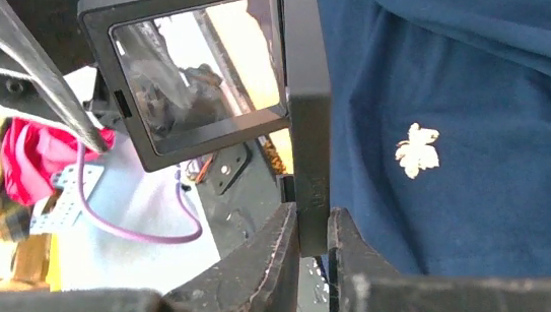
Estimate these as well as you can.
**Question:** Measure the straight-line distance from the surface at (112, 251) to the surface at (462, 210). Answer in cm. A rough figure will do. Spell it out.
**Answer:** Sixty-one centimetres

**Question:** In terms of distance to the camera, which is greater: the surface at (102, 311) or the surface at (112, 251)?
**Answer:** The surface at (112, 251)

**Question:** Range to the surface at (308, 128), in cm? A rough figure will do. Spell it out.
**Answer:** Eleven centimetres

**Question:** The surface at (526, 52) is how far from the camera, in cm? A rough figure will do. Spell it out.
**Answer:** Twenty-seven centimetres

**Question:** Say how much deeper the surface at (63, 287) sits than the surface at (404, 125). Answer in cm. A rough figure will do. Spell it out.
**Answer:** Fifty-five centimetres

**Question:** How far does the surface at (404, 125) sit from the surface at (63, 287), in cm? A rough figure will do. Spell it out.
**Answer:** Eighty centimetres

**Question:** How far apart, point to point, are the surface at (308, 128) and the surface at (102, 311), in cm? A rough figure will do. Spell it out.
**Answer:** Eight centimetres

